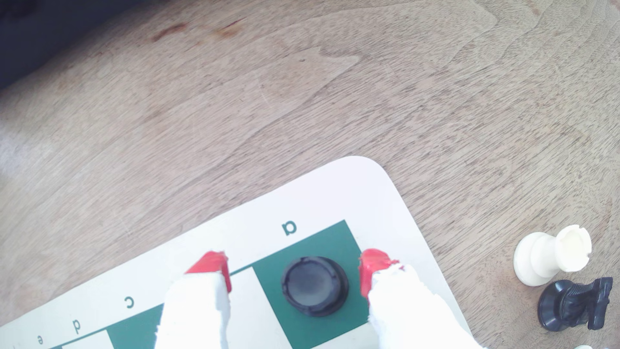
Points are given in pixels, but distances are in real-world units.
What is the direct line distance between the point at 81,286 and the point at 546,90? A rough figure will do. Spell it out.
Twenty-three centimetres.
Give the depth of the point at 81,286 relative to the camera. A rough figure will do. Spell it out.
Fourteen centimetres.
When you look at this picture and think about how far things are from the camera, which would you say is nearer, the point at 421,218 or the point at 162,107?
The point at 421,218.
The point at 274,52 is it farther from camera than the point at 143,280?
Yes.
